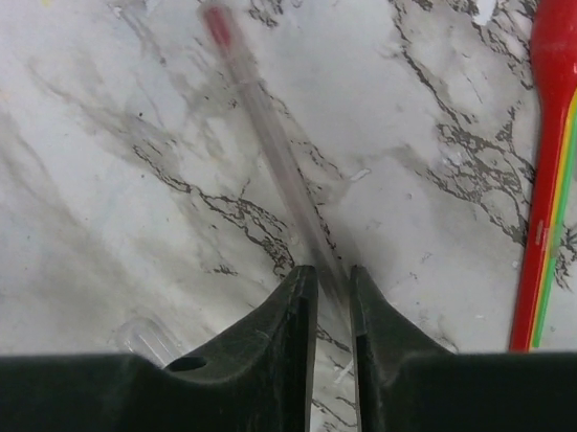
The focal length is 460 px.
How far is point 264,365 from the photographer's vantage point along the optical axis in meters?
0.072

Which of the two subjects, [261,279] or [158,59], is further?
[261,279]

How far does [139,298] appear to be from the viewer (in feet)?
0.548

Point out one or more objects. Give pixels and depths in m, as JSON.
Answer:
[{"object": "red spoon", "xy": [561, 98], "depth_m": 0.112}, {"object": "worktop", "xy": [59, 172], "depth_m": 0.153}, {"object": "thin red-tipped stick", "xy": [270, 161], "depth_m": 0.140}]

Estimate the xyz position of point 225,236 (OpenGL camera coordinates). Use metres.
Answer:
(-0.020, -0.007, -0.152)

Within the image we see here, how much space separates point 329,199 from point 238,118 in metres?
0.036

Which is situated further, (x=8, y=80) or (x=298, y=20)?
(x=8, y=80)

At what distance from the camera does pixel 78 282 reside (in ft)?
0.552

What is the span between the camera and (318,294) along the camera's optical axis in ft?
0.509

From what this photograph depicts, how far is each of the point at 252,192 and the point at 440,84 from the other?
6.5 cm

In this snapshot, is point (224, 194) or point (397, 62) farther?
point (224, 194)

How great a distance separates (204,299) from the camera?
6.41 inches

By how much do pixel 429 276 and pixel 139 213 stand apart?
0.097 meters

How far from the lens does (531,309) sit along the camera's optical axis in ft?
0.463

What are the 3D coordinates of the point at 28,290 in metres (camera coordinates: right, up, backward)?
(-0.091, -0.026, -0.173)

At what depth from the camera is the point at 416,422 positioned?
3.0cm

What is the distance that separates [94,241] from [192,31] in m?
0.077

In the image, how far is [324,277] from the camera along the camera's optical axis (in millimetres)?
152
